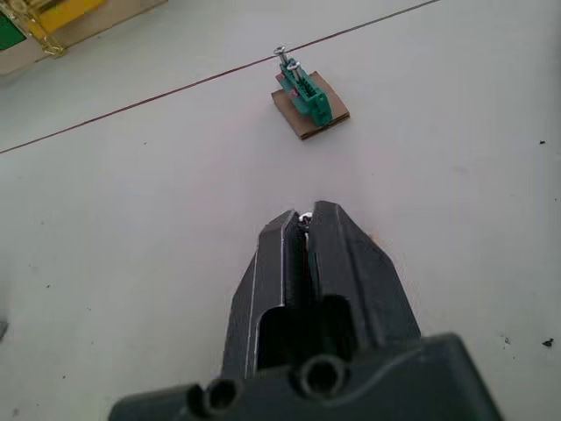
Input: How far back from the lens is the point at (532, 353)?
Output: Somewhere near 8.4cm.
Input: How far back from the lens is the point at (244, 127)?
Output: Somewhere near 16.1cm.
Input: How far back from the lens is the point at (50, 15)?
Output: Somewhere near 31.4cm.
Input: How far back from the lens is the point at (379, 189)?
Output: Somewhere near 11.8cm.
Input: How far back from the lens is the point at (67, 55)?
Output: Somewhere near 31.7cm.
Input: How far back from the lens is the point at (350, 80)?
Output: Somewhere near 15.6cm.
